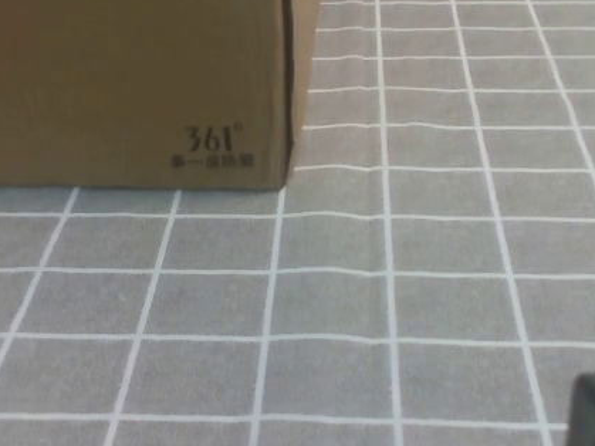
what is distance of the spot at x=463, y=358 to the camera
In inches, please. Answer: 12.3 inches.
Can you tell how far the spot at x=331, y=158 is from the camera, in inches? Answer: The depth is 16.7 inches.
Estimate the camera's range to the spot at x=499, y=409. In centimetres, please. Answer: Approximately 29.2 centimetres.
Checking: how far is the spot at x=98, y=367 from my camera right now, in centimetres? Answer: Depth: 31.3 centimetres.
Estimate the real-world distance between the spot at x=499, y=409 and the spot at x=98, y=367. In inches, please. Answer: About 5.7 inches, straight-line.
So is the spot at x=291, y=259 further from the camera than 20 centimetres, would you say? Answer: yes
